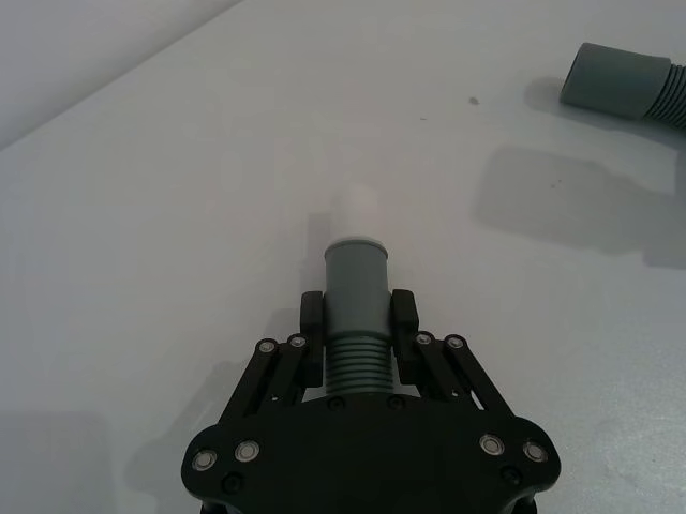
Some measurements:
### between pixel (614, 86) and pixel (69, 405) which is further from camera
pixel (614, 86)

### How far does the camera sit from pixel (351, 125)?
8.8 inches

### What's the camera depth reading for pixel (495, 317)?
6.5 inches

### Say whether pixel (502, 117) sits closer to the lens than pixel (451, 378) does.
nope

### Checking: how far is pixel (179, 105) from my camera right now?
9.8 inches

